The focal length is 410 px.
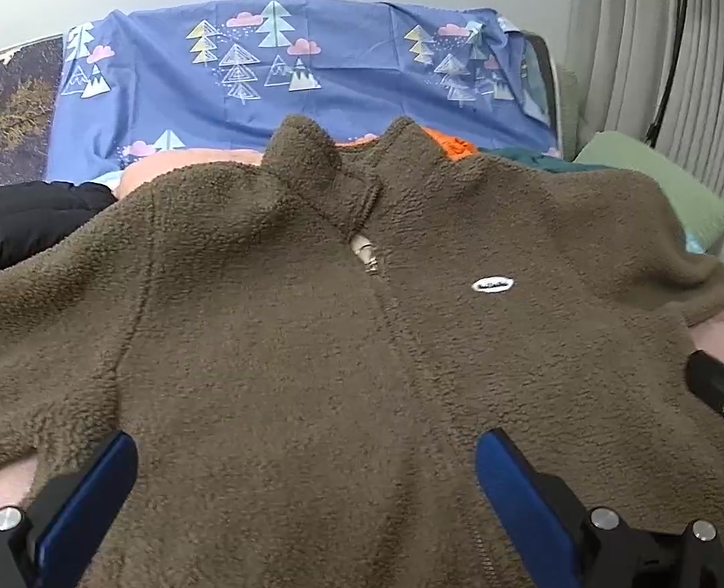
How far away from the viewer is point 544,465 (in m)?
0.224

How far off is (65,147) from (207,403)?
94.5cm

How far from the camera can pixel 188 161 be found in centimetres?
41.9

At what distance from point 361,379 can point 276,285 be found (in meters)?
0.117

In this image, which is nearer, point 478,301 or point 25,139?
point 478,301

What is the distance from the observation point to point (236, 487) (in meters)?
0.207

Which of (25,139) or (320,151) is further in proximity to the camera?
(25,139)

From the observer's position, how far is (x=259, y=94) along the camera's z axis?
95.9 cm

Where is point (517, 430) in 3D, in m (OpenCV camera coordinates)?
(0.104, 0.087, 0.248)

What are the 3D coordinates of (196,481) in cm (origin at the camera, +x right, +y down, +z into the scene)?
(-9.2, 10.7, 20.5)

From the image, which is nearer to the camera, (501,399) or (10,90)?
(501,399)

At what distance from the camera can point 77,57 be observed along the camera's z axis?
31.37 inches

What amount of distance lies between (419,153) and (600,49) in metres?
1.416

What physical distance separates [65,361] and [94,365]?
0.028 meters

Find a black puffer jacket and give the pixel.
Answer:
[16,224]

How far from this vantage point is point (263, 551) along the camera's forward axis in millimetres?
181

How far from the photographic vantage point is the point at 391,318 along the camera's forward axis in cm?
33.9

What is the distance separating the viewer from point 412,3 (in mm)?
1075
